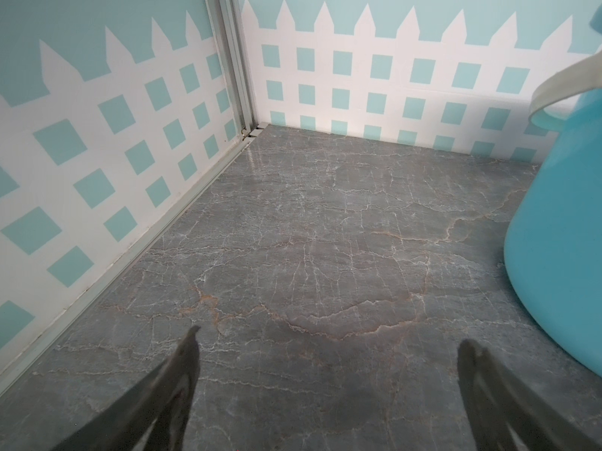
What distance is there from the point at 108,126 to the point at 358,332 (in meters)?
0.32

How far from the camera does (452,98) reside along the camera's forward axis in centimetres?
35.3

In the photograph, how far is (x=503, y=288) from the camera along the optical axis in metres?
0.20

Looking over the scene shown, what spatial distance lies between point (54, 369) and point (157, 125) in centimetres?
25.5

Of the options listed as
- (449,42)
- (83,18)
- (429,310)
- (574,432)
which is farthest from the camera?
(449,42)

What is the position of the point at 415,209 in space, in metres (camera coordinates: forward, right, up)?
(0.277, 0.132, 0.017)

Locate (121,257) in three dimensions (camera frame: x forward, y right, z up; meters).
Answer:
(0.269, -0.175, -0.029)

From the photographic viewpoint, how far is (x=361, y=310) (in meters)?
0.20

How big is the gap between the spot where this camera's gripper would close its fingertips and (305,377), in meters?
0.10

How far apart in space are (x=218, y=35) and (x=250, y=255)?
33.8cm

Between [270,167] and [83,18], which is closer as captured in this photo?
[83,18]

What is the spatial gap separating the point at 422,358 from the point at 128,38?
403 millimetres

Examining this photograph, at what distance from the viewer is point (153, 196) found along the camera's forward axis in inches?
14.09

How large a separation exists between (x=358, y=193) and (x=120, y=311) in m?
0.26

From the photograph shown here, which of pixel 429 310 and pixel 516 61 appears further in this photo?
pixel 516 61

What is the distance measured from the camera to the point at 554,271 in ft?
0.51

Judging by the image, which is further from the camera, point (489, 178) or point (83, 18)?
point (489, 178)

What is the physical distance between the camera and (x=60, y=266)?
0.892ft

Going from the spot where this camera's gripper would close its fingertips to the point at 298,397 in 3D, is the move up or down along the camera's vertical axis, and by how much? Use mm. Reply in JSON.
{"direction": "down", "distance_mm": 58}

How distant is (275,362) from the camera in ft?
0.61

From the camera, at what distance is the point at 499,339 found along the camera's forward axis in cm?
17.9

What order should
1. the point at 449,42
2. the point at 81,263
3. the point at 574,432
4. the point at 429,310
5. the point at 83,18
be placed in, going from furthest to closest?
the point at 449,42 → the point at 81,263 → the point at 83,18 → the point at 429,310 → the point at 574,432

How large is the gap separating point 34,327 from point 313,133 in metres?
0.38

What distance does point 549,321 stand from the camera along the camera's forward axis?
0.546 feet

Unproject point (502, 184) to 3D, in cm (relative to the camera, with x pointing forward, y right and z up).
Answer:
(29.7, 25.8, 4.9)

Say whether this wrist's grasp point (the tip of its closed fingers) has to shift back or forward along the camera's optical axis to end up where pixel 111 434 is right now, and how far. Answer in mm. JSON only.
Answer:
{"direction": "back", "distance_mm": 29}

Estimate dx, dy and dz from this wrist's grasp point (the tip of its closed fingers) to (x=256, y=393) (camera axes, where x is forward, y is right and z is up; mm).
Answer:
(78, -39, -56)
